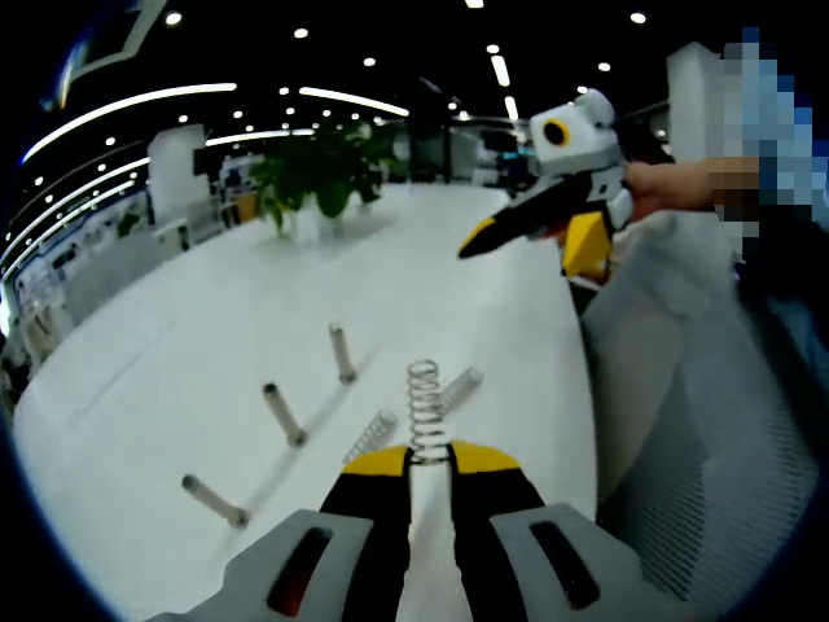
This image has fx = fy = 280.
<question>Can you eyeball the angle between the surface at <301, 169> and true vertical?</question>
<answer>11 degrees</answer>
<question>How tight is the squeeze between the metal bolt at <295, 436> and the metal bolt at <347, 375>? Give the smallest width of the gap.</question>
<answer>0.063 metres</answer>
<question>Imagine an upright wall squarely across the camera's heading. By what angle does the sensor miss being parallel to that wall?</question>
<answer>32 degrees</answer>
